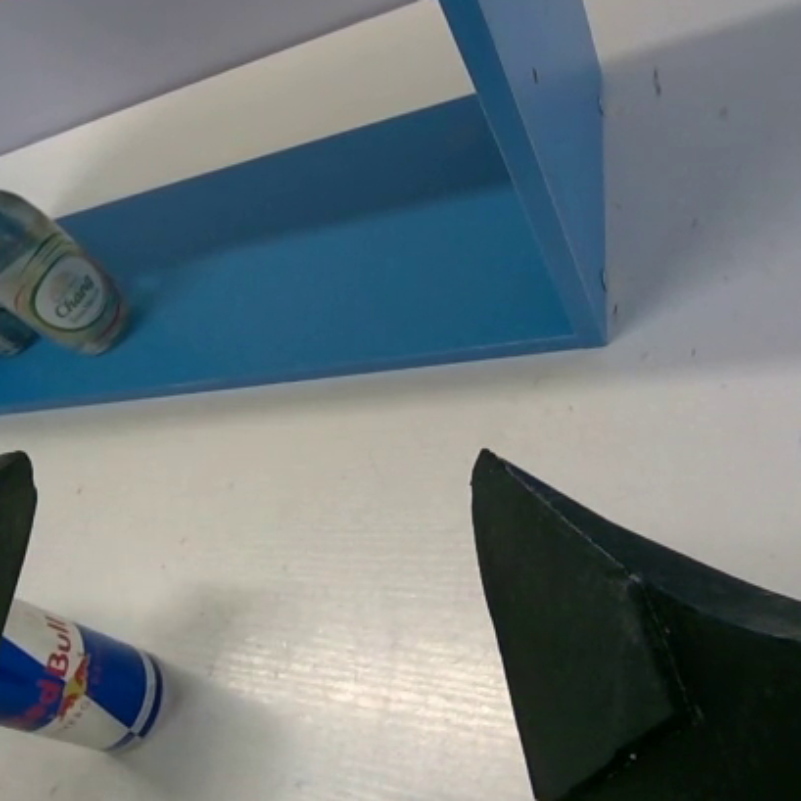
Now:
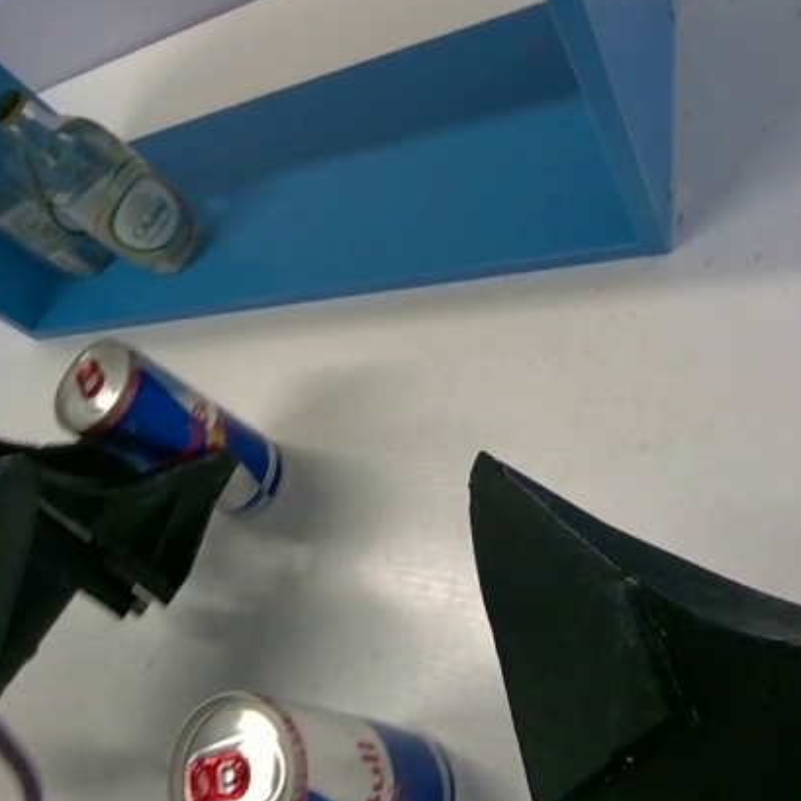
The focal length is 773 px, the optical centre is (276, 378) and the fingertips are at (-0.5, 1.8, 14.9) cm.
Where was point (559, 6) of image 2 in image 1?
[484, 94]
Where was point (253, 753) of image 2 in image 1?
out of view
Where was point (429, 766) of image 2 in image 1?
out of view
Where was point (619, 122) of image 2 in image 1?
[550, 211]
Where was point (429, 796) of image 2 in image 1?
out of view
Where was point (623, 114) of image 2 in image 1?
[554, 204]
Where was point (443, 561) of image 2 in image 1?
[374, 674]
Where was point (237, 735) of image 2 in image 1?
out of view
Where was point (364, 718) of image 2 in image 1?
out of view
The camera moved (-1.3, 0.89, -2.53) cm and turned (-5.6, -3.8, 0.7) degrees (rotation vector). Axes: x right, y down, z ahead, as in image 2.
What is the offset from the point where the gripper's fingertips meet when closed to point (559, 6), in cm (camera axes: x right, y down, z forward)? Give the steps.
Same point in image 1: (484, 94)
Lens distortion: small, but the shift is too small to rely on once the turn is undone
Depth by eye ≈ 27.0 cm
Right of the camera ≈ 10.0 cm
Down from the camera ≈ -13.1 cm
From the fingertips = (right, down, depth) − fingertips = (10.0, -13.1, 27.0) − (-0.5, 1.8, 14.9) = (10.5, -14.9, 12.1) cm
Between the fingers? no
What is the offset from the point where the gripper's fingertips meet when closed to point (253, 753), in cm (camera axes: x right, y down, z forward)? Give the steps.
Same point in image 1: out of view, so can't triangulate
Depth by eye ≈ 25.1 cm
Right of the camera = (x − centre x) × depth ÷ focal length = (253 − 276) × 25.1 ÷ 773 = -0.7 cm
Down from the camera = (y − centre y) × depth ÷ focal length = (753 − 378) × 25.1 ÷ 773 = 12.2 cm
From the fingertips = (right, down, depth) − fingertips = (-0.7, 12.2, 25.1) − (-0.5, 1.8, 14.9) = (-0.2, 10.4, 10.2) cm
Between the fingers? no
